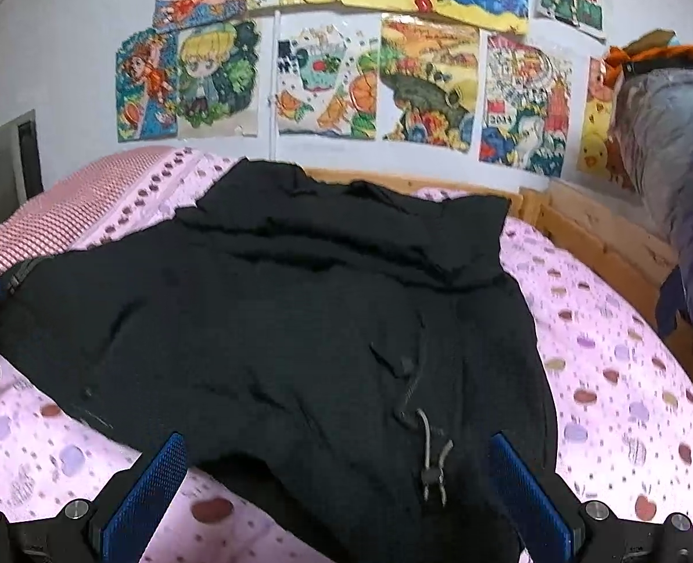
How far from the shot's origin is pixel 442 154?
0.88 metres

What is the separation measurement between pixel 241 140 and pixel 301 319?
887 millimetres

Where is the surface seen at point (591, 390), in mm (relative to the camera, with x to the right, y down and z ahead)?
(196, 78, 227)

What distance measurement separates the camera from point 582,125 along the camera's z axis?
776 mm

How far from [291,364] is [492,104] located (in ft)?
3.00

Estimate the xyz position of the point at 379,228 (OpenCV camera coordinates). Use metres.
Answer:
(0.037, -0.059, 0.397)

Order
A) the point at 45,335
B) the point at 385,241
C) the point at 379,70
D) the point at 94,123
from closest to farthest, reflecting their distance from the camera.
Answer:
the point at 45,335, the point at 385,241, the point at 379,70, the point at 94,123

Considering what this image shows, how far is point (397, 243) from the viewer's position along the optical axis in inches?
14.88

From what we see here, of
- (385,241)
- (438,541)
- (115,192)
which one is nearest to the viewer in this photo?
(438,541)

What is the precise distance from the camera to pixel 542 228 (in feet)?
2.64

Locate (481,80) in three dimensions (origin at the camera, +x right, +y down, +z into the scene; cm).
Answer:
(34.8, -53.1, 77.9)

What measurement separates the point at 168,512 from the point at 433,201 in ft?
1.93

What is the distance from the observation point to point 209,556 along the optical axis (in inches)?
4.57

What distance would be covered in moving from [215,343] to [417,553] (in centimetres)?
13.8

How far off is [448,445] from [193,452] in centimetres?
11.8

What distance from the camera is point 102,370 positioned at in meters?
0.17

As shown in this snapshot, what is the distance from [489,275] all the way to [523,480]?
1.100 ft

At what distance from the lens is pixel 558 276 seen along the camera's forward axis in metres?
0.41

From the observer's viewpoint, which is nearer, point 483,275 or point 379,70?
point 483,275

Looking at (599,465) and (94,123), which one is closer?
(599,465)

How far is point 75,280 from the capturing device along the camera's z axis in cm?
20.4

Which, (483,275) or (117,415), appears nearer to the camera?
(117,415)

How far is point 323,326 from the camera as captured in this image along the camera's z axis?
18.5cm
